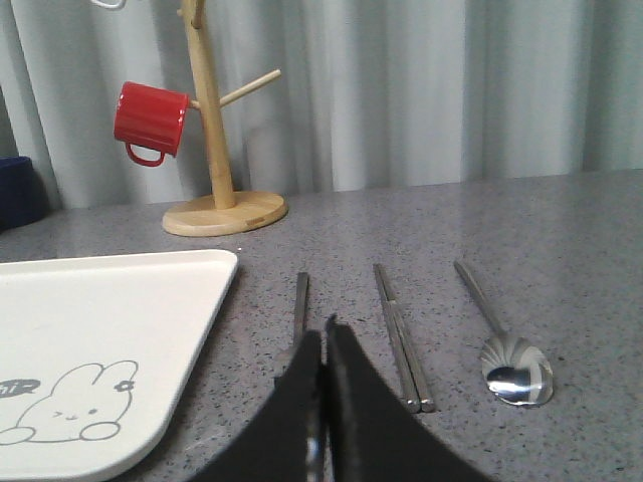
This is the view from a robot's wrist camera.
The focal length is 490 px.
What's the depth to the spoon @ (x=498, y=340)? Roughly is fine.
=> 0.31 m.
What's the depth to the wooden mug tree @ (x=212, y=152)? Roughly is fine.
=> 0.58 m.
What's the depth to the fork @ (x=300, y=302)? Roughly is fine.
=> 0.38 m.
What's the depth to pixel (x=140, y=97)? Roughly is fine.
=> 0.53 m.
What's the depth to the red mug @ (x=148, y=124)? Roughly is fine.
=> 0.53 m.
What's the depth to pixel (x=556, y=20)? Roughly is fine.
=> 0.60 m.
